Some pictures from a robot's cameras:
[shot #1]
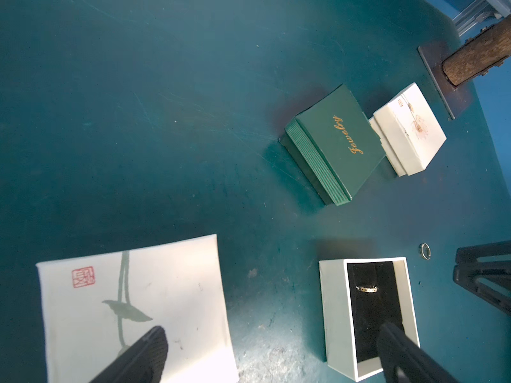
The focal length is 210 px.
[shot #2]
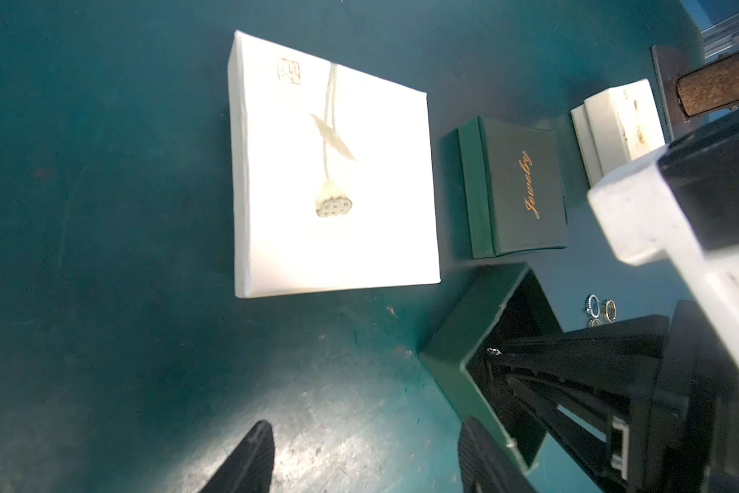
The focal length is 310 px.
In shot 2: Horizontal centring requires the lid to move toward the left.
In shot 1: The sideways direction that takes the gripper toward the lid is left.
